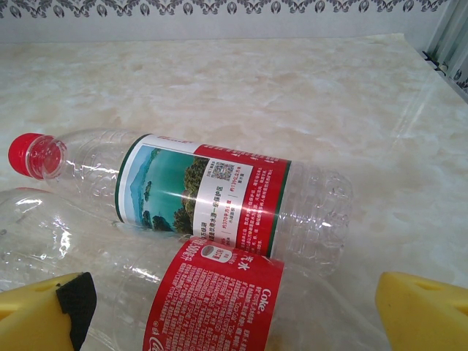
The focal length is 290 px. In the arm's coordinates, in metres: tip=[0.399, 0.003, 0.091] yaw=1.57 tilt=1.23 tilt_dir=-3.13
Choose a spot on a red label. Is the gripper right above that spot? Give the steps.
Red label: at (213, 305)
Going straight down, the gripper lands at: (237, 308)
Gap right in the picture: about -0.009 m
Gap up in the picture: about 0.001 m
Picture right, in the arm's axes = (cos(yaw), sin(yaw)) = (cos(1.57), sin(1.57)) = (0.001, 1.000)
Picture up, in the arm's axes = (-sin(yaw), cos(yaw)) = (-1.000, 0.001)
Move = gap right * picture right + gap up * picture up = -0.009 * (0.001, 1.000) + 0.001 * (-1.000, 0.001) = (-0.001, -0.009) m
New position = tip + move = (0.399, 0.003) + (-0.001, -0.009) = (0.398, -0.006) m
Distance to move = sqrt((-0.001)^2 + (-0.009)^2) = 0.009 m
Lined up (within 0.02 m)? 0.009 < 0.02, so yes
